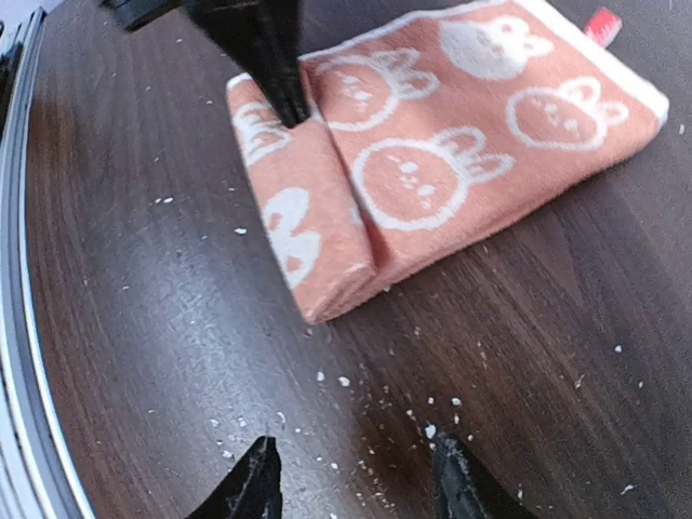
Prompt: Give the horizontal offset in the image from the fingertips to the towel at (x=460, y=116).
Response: Around 4.8 cm to the right.

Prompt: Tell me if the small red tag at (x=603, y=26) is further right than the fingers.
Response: yes

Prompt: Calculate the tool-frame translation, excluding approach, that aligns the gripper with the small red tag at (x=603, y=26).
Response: Move 14.7 cm to the right and 15.2 cm up.

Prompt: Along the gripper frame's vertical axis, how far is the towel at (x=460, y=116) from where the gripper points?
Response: The up/down offset of the towel at (x=460, y=116) from the tool axis, in the end effector's frame, is 8.4 cm up.

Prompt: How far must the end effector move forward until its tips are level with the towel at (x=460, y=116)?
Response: 10.5 cm ahead.

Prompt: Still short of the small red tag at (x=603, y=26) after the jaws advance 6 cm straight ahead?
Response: yes

